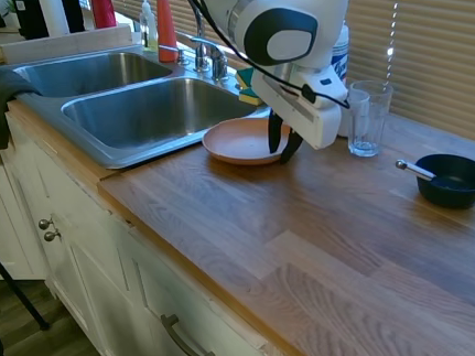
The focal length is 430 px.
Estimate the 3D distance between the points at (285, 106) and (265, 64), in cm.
14.8
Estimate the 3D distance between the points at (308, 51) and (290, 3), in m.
0.07
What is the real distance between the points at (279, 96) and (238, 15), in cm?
19.4
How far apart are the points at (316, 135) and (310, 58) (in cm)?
12.0
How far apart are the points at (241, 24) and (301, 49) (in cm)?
8.7
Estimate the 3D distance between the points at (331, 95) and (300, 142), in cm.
13.8
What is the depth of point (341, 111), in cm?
69.2
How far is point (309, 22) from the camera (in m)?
0.58
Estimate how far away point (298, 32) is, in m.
0.58
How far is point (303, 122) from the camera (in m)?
0.72
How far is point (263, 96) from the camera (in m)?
0.78
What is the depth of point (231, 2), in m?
0.58
